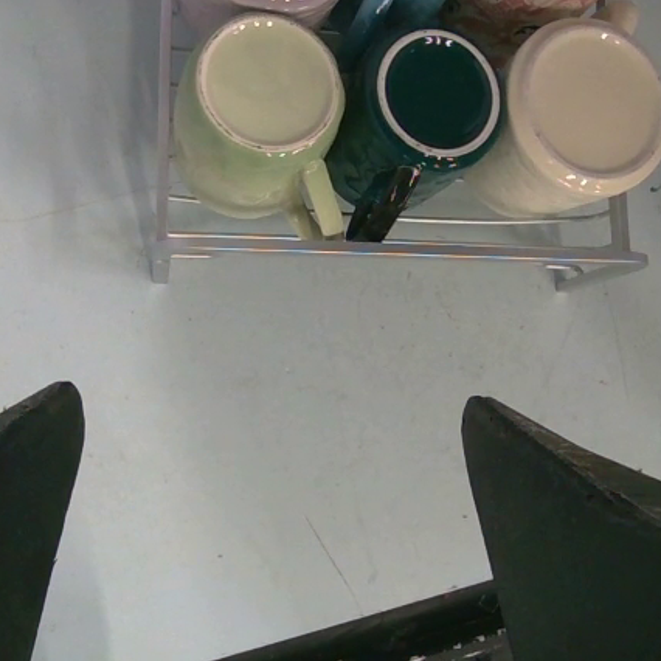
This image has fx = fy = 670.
### Moving a pointer leftward across the image, is the glossy pale green mug seen at (259,96) reached after the dark teal mug seen at (419,128)?
yes

### From the camera's view, which side of the glossy pale green mug seen at (259,96) faces away from the dark teal mug seen at (419,128), right or left, so a sideways reach there won't hit the dark teal mug seen at (419,128)?
left

